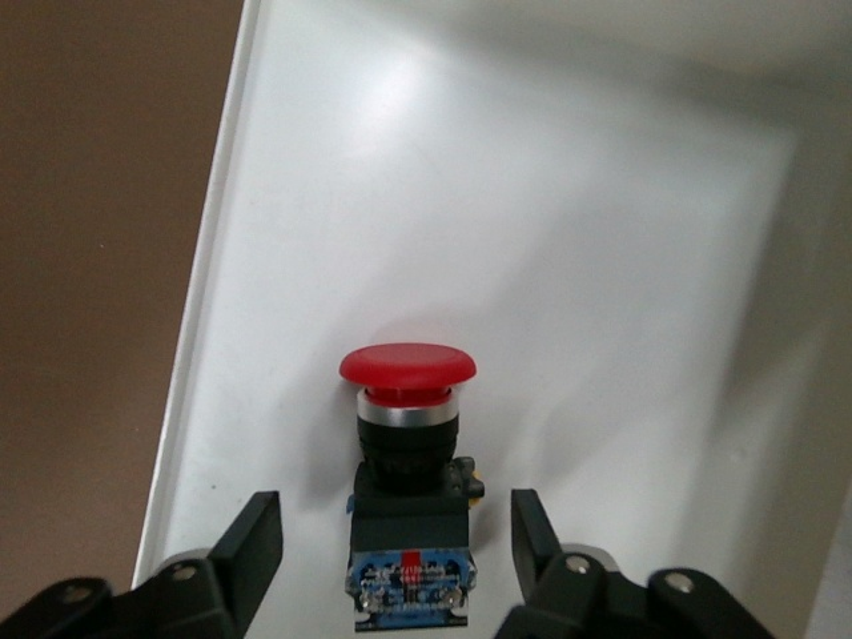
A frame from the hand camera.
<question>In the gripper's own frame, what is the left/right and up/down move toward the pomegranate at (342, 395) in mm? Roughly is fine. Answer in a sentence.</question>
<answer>No pomegranate in view, so I can't say.</answer>
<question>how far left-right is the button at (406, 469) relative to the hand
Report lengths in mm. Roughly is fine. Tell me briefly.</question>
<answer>Just about 4 millimeters right.</answer>
